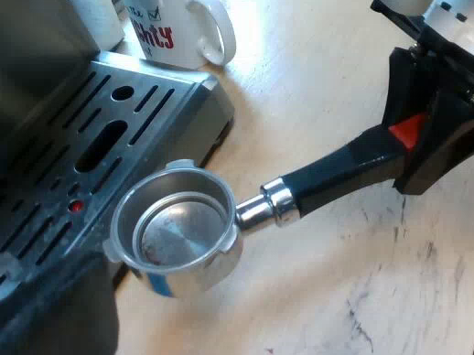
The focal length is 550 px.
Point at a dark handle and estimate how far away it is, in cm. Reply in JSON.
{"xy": [372, 158], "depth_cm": 30.7}
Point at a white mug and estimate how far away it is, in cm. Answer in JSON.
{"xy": [176, 16], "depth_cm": 52.1}
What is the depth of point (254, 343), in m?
0.373
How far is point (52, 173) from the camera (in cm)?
41.5
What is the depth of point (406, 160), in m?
0.315
